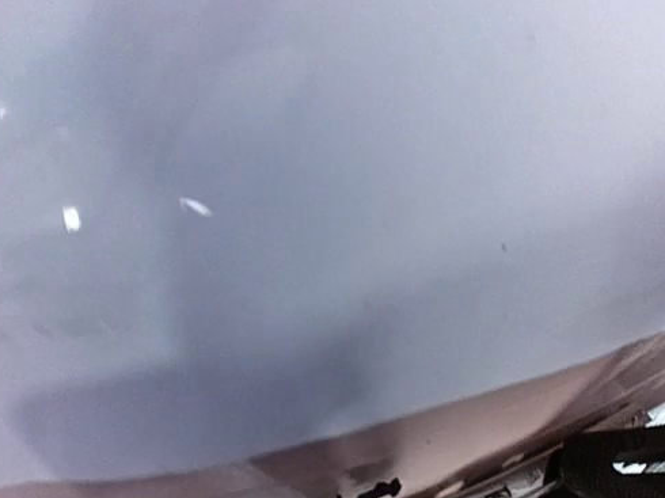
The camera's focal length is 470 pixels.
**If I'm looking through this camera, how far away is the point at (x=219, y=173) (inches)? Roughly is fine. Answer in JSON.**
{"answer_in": 2}

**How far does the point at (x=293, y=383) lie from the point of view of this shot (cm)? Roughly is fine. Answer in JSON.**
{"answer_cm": 7}

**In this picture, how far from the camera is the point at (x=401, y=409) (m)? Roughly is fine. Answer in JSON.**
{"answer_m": 0.08}

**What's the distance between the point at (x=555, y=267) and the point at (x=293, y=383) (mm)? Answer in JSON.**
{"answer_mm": 47}

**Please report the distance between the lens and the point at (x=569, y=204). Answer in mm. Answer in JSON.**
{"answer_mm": 64}

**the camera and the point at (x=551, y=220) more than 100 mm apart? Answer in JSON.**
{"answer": false}

